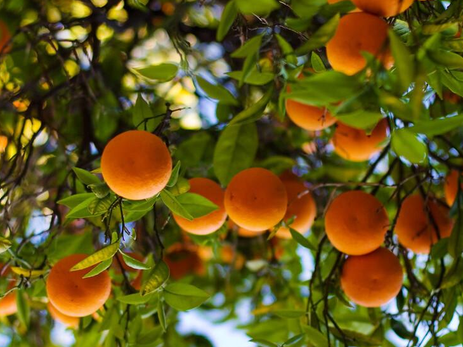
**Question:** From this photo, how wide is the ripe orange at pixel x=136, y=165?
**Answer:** I'd estimate 0.067 m.

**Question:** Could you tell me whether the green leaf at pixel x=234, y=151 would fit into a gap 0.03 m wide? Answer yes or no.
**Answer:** no

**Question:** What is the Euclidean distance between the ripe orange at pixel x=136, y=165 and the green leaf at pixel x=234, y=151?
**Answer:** Straight line: 0.201 m.

